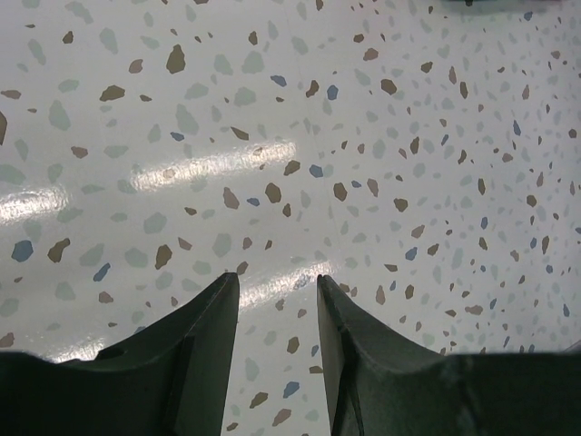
How far does the camera sit from the spot at x=62, y=88? Give it in mm. Leave out the unit.
260

What margin of depth does the spot at x=555, y=316 have over the spot at x=34, y=124? Give it in mm. Leave out the unit.
243

How far does the spot at x=133, y=175 lie from the point of view of this shot? Give it in mm. Leave out the unit.
280

Which has the larger depth value, the spot at x=73, y=97 or the spot at x=347, y=65?
spot at x=347, y=65

Give me the depth of the spot at x=541, y=67. Give it in mm. Leave out the unit.
481

How far is it from the spot at x=555, y=316 over to the spot at x=133, y=175? Give it in mm. Leave out the unit.
568

